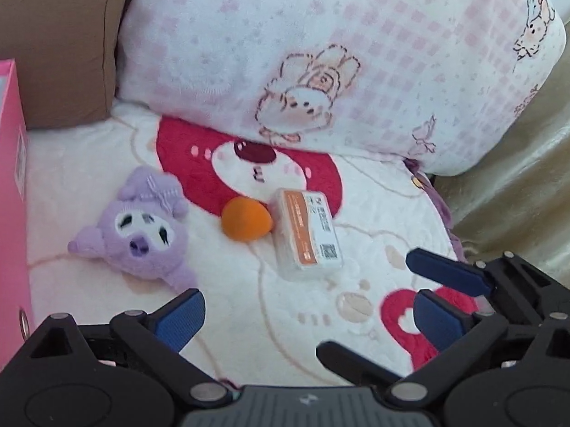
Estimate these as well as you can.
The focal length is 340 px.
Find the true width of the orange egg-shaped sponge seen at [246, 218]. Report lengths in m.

Approximately 0.046m

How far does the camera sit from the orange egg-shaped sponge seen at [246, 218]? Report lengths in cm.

Approximately 30.4cm

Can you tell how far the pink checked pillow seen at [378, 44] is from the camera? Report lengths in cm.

Approximately 33.5cm

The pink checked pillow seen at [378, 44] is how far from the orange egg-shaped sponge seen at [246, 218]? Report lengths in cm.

Approximately 23.1cm

